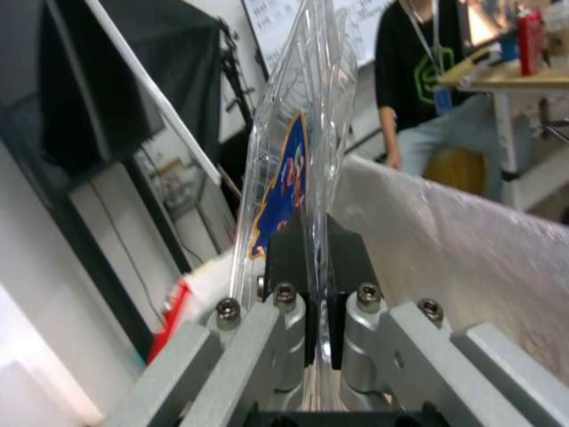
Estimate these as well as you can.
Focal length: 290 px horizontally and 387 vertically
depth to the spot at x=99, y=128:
36.4 inches
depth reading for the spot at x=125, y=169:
46.2 inches
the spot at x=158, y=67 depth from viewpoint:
40.7 inches
